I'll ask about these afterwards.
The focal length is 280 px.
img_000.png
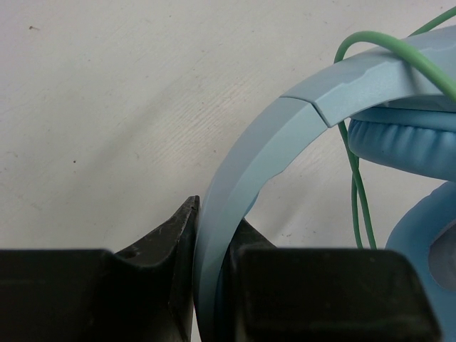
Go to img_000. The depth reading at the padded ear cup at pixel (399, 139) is 9.7cm.
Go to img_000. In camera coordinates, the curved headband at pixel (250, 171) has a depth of 8.2cm.
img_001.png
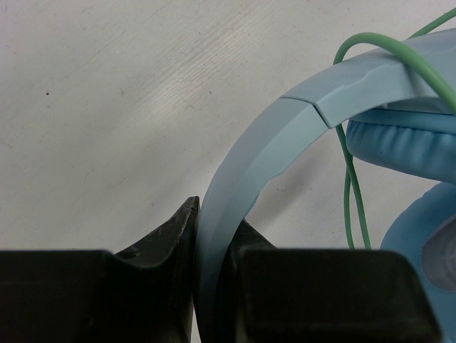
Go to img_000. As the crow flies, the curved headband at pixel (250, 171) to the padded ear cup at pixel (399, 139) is 5.7cm.
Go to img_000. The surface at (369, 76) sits 7.8cm from the camera.
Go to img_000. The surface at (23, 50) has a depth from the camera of 30.1cm.
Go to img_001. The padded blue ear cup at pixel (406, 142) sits 9.6cm from the camera.
